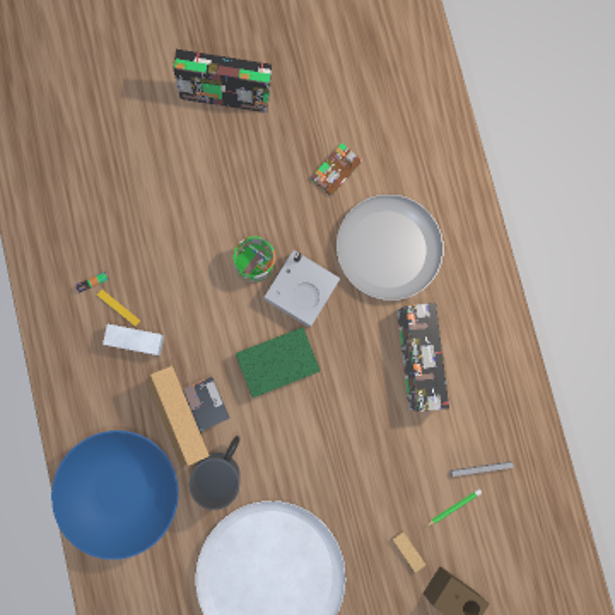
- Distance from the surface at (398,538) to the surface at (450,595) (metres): 0.103m
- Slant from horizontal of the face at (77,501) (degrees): 39 deg
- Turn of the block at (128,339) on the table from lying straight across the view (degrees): 11 deg
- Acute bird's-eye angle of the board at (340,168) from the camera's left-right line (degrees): 49 deg
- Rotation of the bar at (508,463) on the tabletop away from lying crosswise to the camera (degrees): 8 deg
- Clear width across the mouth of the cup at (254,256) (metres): 0.057m
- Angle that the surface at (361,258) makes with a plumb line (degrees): 90 deg
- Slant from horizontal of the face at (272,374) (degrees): 0 deg
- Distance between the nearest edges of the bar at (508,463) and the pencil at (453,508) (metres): 0.026m
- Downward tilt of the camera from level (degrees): 82 deg
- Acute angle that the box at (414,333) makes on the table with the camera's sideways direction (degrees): 84 deg
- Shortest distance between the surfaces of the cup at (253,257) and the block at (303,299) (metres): 0.012m
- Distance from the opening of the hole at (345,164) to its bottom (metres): 0.005m
